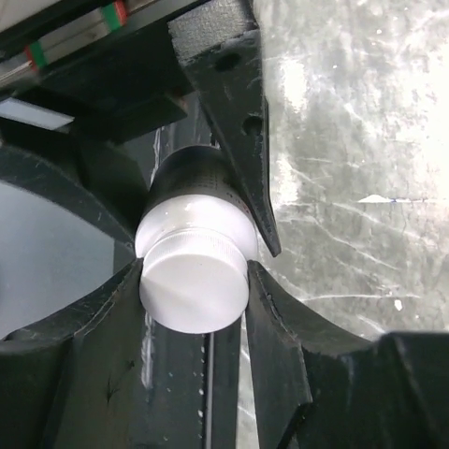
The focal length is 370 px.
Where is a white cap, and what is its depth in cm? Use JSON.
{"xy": [195, 292], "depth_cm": 12.7}
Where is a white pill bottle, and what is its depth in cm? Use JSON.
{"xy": [196, 242], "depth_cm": 12.3}
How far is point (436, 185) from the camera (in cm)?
28.9
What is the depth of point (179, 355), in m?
0.372
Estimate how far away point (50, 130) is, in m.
0.128
